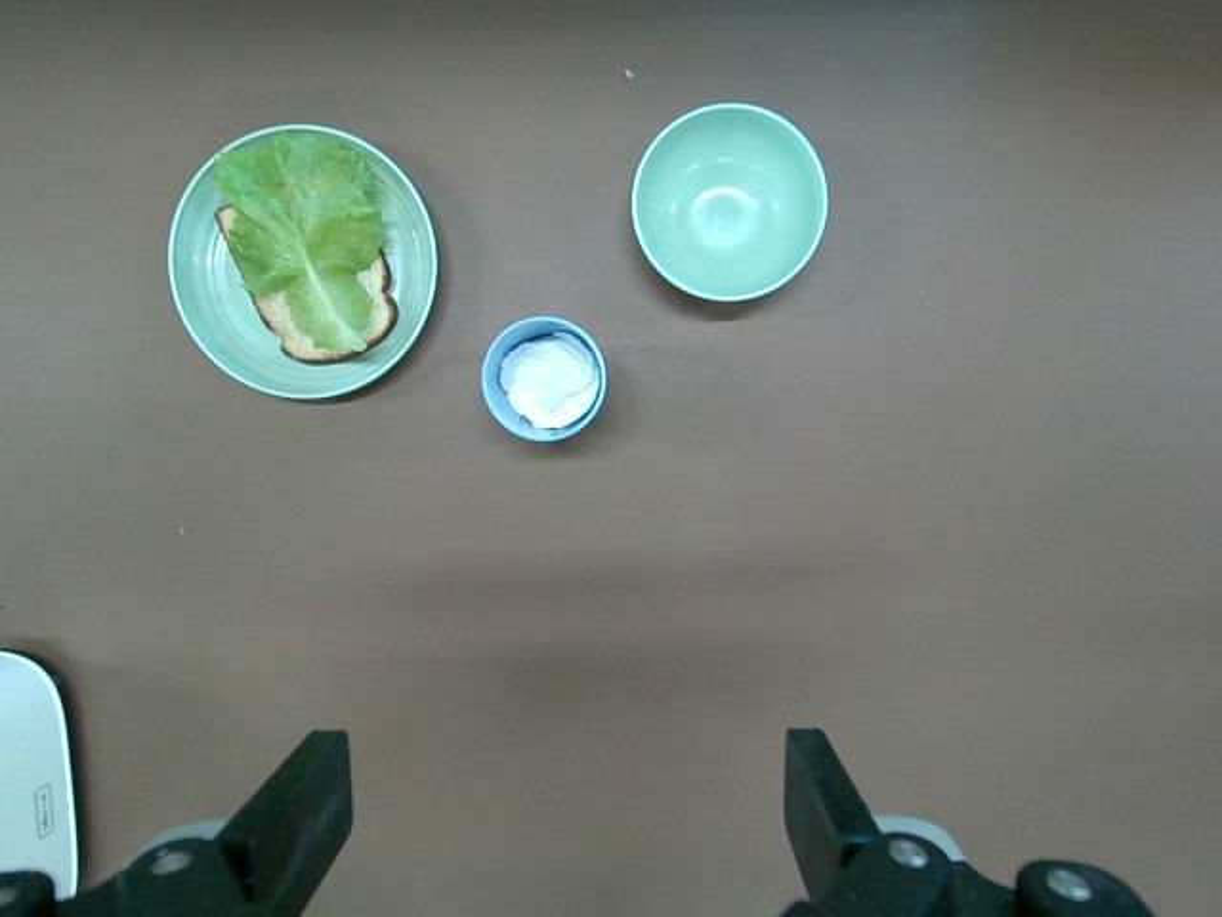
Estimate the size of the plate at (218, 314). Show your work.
Actual size ≈ 19.4 cm
Edge pixels: (206, 164), (400, 358)
Size in the image = sqrt((400 - 206)^2 + (358 - 164)^2) = 274 px
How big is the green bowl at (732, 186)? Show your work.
Actual size ≈ 13.3 cm
Edge pixels: (730, 104), (730, 300)
Size in the image = 300 - 104 = 196 px
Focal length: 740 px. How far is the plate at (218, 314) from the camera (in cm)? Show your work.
Depth = focal length * actual size / size in the image = 740 * 19.4 / 274 = 52.4 cm
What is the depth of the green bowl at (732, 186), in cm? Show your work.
Depth = focal length * actual size / size in the image = 740 * 13.3 / 196 = 50.2 cm
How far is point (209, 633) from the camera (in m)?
0.589
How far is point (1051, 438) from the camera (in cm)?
57.2
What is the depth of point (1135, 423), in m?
0.571
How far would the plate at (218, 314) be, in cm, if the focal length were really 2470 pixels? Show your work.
Depth = focal length * actual size / size in the image = 2470 * 19.4 / 274 = 174.9 cm
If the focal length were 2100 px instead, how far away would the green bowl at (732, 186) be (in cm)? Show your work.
Depth = focal length * actual size / size in the image = 2100 * 13.3 / 196 = 142.5 cm
